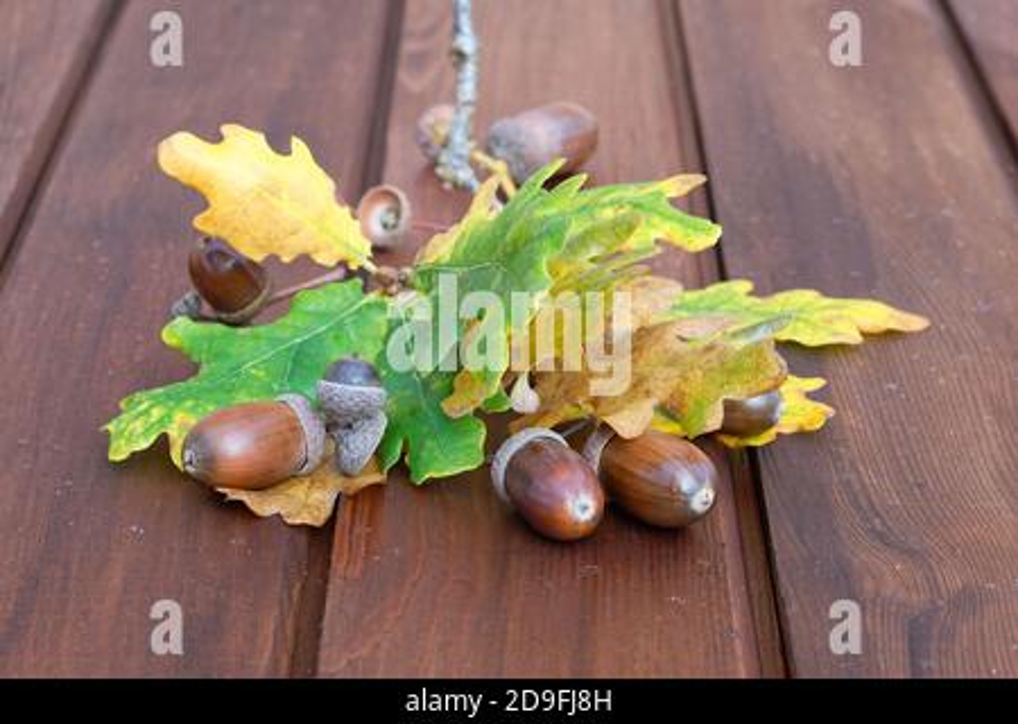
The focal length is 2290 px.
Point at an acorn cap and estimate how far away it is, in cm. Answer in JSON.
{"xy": [308, 431], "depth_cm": 49.4}
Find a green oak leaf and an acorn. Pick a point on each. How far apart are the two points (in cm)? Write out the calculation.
Green oak leaf: at (553, 252), depth: about 46.0 cm
Acorn: at (254, 444), depth: about 48.5 cm
Offset in the image plane: about 7.4 cm
Depth offset = 48.5 - 46.0 = 2.5 cm
Distance = sqrt(offset in the image plane^2 + depth offset^2) = sqrt(7.4^2 + 2.5^2) = 7.8 cm
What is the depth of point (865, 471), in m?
0.51
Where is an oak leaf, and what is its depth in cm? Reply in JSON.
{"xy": [252, 363], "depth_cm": 51.3}
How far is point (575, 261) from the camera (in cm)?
47.1
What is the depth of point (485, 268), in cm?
48.2
